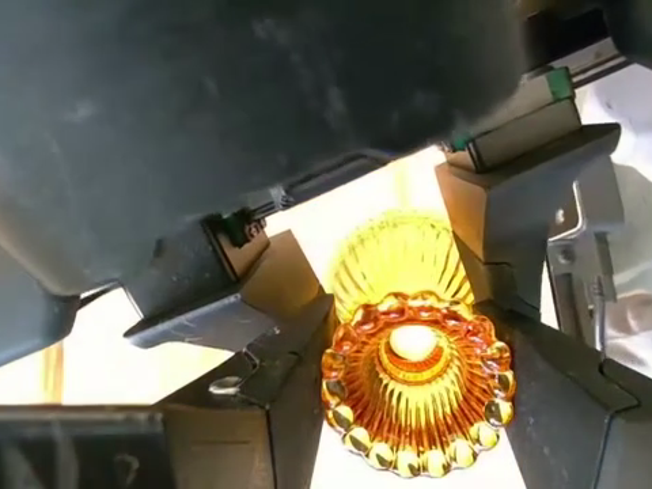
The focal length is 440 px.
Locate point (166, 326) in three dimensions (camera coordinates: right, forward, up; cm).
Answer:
(-3.8, 11.0, -2.0)

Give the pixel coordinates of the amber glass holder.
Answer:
(414,374)

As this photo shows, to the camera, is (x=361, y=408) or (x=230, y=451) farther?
(x=361, y=408)

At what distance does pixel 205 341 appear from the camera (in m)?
0.114

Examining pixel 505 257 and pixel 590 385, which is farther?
pixel 505 257

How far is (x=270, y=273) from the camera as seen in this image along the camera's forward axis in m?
0.115

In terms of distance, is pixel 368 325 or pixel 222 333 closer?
pixel 368 325

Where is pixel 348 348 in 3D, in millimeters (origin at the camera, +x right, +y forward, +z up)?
(5, 90, -21)

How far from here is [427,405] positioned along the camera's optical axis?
0.317ft

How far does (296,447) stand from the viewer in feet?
0.244

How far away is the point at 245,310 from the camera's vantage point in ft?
0.358

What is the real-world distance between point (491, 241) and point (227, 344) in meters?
0.071

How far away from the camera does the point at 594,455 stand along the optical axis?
5.8 cm

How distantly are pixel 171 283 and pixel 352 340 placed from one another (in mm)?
47

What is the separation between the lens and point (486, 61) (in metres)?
0.043

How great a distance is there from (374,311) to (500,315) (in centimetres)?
2.7

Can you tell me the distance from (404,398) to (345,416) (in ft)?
0.049

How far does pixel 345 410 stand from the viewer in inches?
3.63
